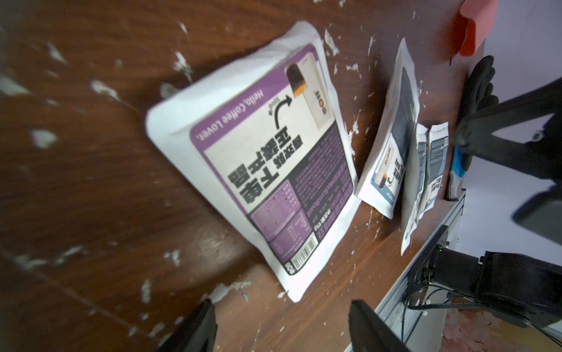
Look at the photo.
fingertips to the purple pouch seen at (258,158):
Left by 10 mm, up by 60 mm, forward by 24 mm.
